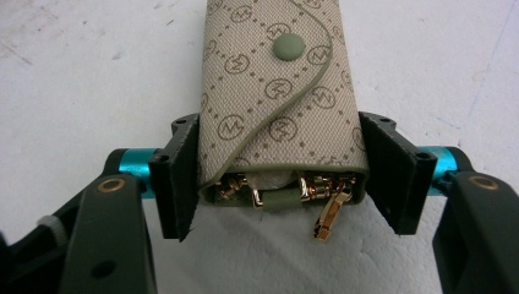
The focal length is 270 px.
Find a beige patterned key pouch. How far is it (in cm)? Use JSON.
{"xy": [282, 156], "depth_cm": 8.1}
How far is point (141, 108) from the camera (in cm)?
11.1
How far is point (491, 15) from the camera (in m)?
0.144
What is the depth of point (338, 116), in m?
0.087
